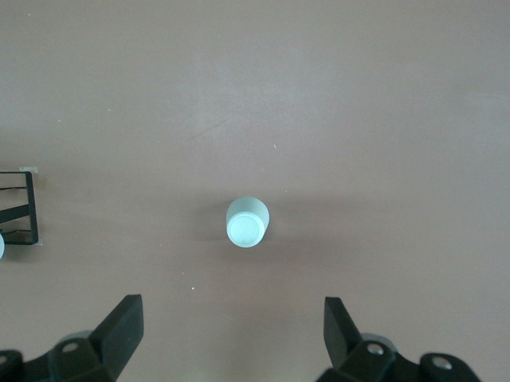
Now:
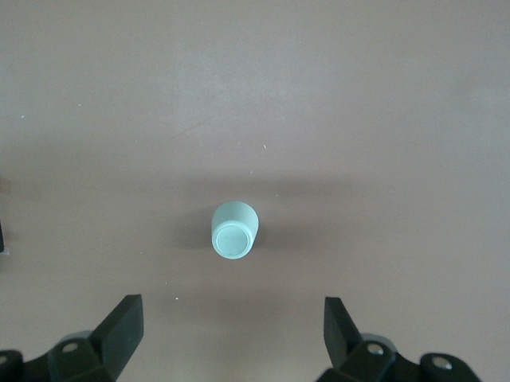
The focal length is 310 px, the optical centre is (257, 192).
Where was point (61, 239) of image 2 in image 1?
[89, 232]
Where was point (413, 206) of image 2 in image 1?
[415, 202]
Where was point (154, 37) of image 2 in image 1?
[176, 49]
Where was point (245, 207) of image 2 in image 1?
[256, 201]
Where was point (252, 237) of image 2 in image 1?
[263, 228]
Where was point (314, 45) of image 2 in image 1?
[319, 54]
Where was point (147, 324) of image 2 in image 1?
[165, 313]
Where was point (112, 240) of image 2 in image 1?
[135, 233]
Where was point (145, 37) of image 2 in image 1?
[168, 49]
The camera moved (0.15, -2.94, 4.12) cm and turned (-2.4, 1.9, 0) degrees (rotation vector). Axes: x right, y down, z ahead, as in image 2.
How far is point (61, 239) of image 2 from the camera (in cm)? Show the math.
Match in image 1: (89, 232)
Lens distortion: small
Corrected for the turn = (89, 232) rotated by (2.4, -1.9, 0) degrees = (76, 219)
Shift in y = 219 − 239 = -20 px
Pixels from centre = 219 − 192 = 27 px
Depth = (focal length × move down − pixels from centre × move ahead) / shift = (310 × (-2.94) − 27 × 4.12) / (-20) = (-911.4 − 111.24) / (-20) = -1022.64 / (-20) = 51.1 cm
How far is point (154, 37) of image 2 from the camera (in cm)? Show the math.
Match in image 1: (176, 49)
Lens distortion: small
Corrected for the turn = (176, 49) rotated by (2.4, -1.9, 0) degrees = (163, 31)
Shift in x = 163 − 154 = 9 px, too small to triangulate
Depth by eye ≈ 44.7 cm
